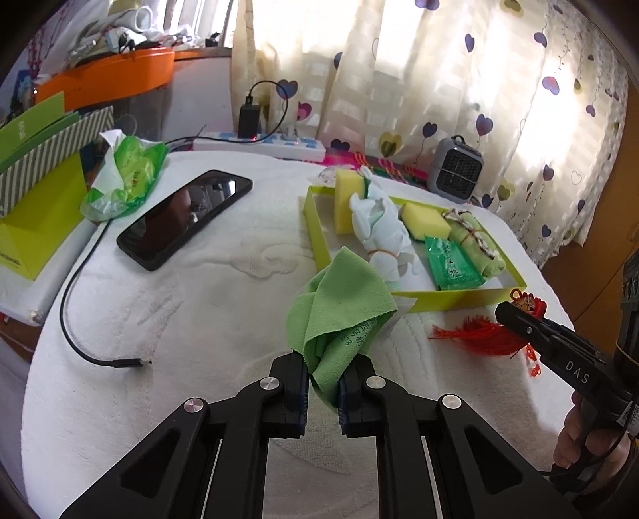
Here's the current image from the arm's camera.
Does the crumpled green cloth seen at 340,303 lie farther from the camera than the black phone seen at 184,217? Answer yes or no.
No.

Please report the distance between the lens and the surface at 517,229. Use cm. Just the number.
75.1

depth of the tissue pack seen at 127,175
Use cm. Just the number.
22.8

Is the distance from the camera to the surface at 299,323 greater than the distance to the surface at 424,81? Answer yes or no.
No.

distance camera the surface at 417,306
Use cm. Just the number.
19.8

Figure out the depth difference between the surface at 505,230 and the closer surface at 312,175
Use cm. Just the number.
8.1

what depth is the surface at 515,245 at
Use cm. Just the number.
40.6

